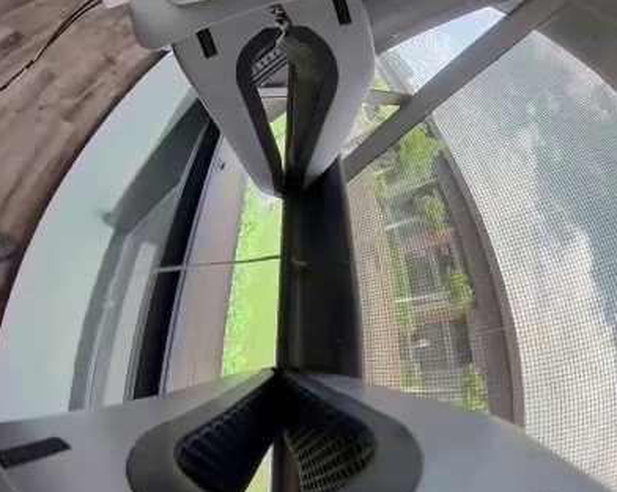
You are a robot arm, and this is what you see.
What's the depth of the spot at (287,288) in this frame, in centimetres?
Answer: 12.9
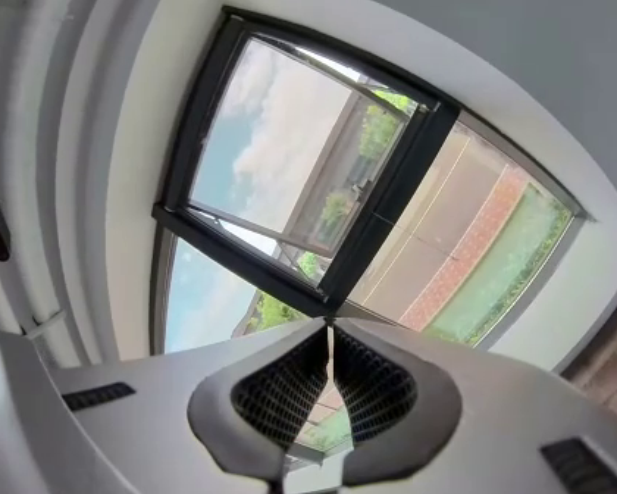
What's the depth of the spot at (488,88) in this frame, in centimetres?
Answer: 31.4
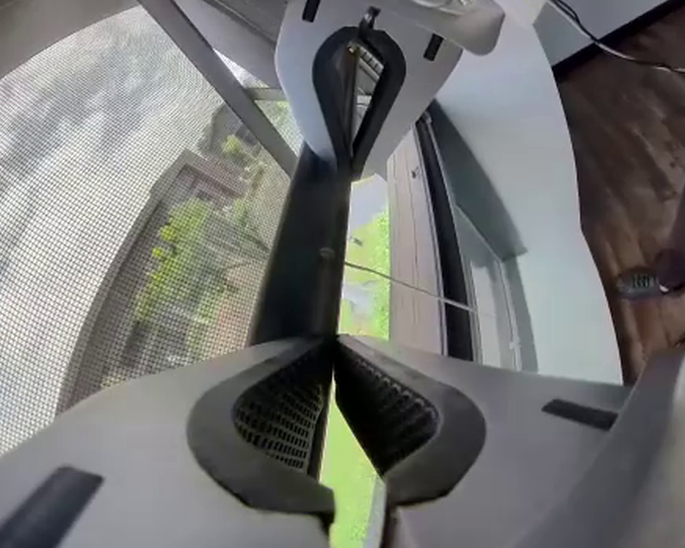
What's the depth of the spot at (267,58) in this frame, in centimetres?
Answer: 31.0
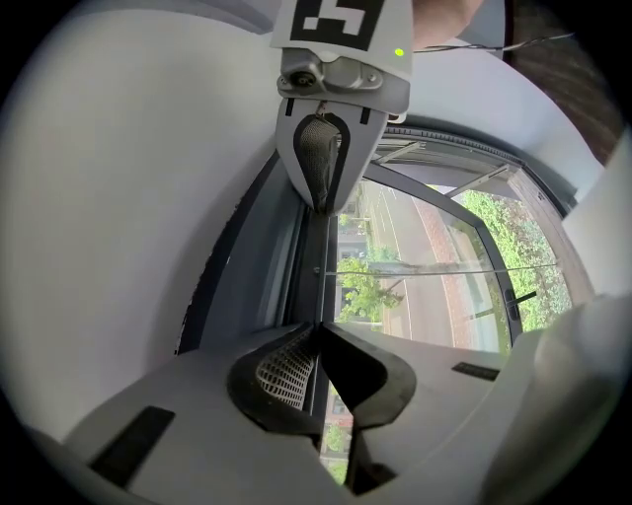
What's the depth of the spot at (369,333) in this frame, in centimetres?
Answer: 8.1
